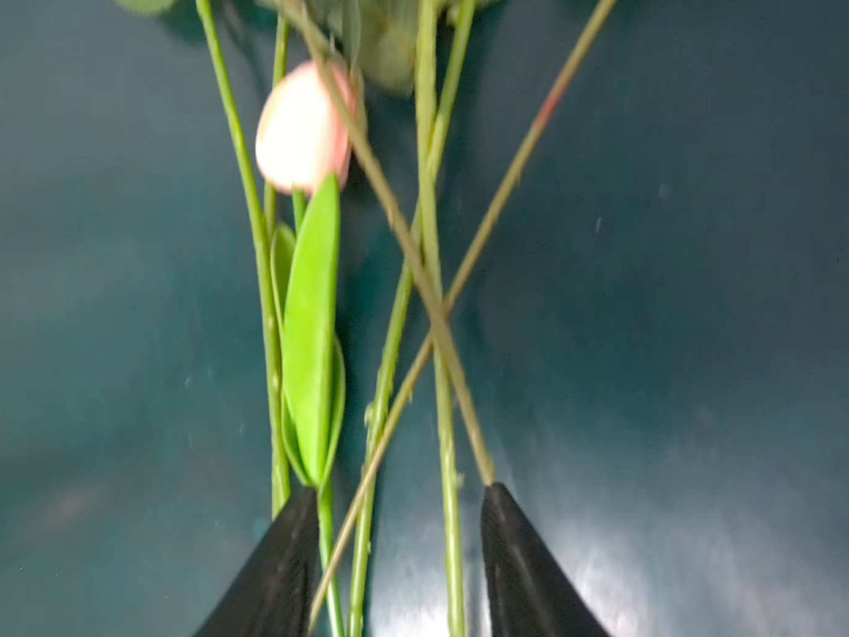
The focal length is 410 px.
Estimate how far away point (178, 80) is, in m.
0.211
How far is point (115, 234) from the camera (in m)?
0.225
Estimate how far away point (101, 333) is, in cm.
22.5
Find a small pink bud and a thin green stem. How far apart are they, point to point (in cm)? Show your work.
Small pink bud: at (303, 144), depth ≈ 14.6 cm
Thin green stem: at (242, 162), depth ≈ 18.2 cm
Difference across the image ≈ 3.5 cm
Depth difference = 18.2 − 14.6 = 3.6 cm
Total distance = √(difference across the image² + depth difference²) = √(3.5² + 3.6²) = 5.0 cm
